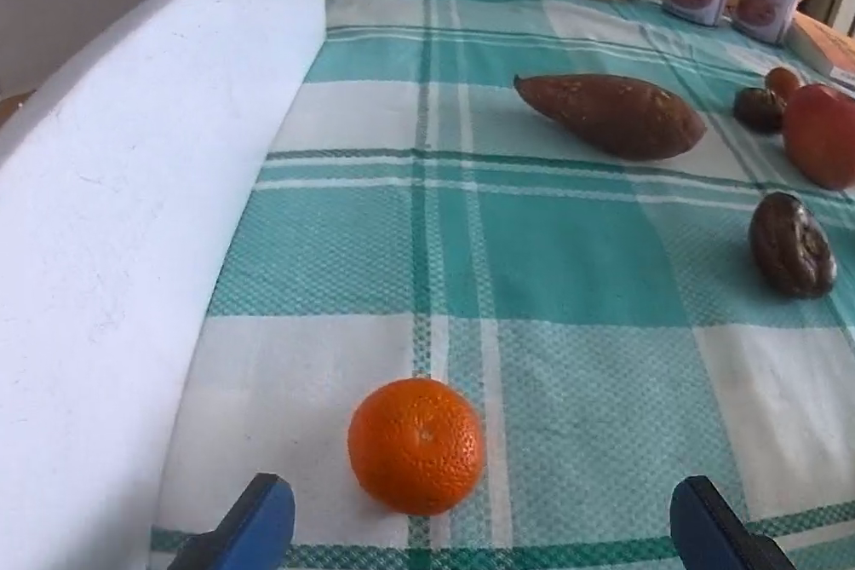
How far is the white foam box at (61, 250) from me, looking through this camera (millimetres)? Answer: Its depth is about 82mm.
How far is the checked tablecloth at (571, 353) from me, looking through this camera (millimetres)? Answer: Its depth is about 171mm.
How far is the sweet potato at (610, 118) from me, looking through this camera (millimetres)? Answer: Its depth is about 228mm.
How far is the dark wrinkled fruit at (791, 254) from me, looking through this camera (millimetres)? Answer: Its depth is about 183mm.
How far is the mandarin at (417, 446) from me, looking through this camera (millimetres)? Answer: Its depth is about 120mm.
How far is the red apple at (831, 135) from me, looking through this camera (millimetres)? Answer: Its depth is about 233mm.
